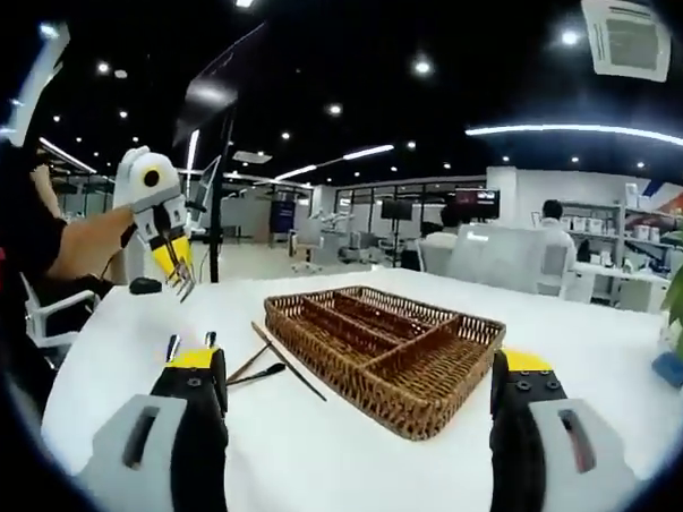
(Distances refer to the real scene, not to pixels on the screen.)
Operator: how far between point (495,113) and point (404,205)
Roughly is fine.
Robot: 95 inches
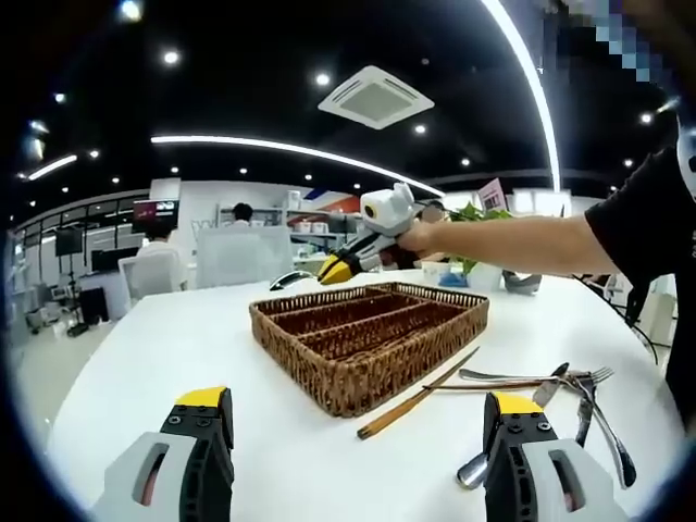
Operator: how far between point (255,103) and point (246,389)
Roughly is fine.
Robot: 119 inches
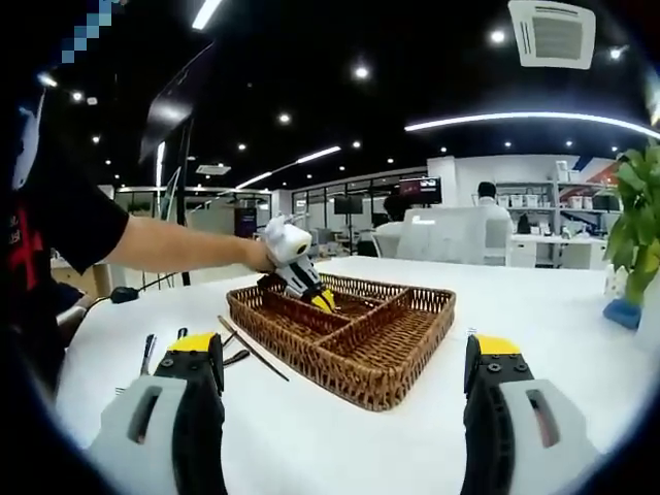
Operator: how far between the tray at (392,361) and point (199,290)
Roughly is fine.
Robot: 22 inches
